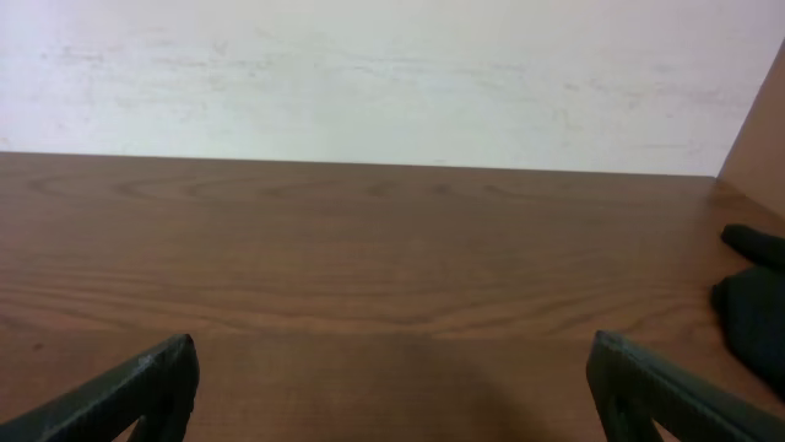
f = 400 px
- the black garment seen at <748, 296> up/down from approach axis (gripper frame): 14.8 cm down
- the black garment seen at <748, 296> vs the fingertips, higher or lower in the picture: Higher
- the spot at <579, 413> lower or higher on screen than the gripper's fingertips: Lower
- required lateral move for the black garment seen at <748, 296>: Right
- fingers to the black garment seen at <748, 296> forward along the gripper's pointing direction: 23.7 cm
